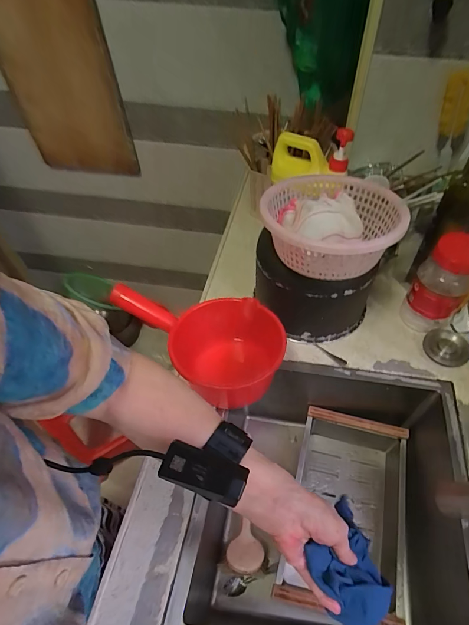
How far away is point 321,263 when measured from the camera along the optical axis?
19.11 inches

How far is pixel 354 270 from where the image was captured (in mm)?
476

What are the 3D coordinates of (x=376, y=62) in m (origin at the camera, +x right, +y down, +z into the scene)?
(0.273, -0.446, 0.721)

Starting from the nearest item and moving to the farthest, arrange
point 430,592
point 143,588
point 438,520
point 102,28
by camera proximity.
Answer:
point 143,588
point 430,592
point 438,520
point 102,28

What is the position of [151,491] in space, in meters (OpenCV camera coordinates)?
(-0.115, 0.257, 0.449)

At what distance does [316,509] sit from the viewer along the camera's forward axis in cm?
27.9

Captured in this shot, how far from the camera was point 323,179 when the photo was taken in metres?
0.58

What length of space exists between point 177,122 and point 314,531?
1089 mm

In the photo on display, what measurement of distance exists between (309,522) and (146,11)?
3.616 ft

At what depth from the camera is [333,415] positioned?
637mm

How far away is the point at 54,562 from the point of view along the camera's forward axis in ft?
0.81

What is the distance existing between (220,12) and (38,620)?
3.484 feet

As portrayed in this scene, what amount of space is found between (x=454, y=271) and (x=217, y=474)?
0.52 m

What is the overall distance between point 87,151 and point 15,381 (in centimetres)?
119.7

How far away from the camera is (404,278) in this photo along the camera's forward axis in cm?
73.4

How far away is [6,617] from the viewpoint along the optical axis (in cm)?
20.4

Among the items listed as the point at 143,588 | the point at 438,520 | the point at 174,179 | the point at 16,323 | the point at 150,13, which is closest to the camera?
the point at 16,323

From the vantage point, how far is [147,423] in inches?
11.82

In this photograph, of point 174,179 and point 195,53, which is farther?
point 174,179

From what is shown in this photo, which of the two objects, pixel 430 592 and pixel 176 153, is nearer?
pixel 430 592

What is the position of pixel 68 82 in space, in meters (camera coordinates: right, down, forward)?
(-0.440, -0.596, 1.131)

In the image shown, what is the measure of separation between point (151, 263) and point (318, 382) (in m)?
1.11

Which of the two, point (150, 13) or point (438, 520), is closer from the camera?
point (438, 520)
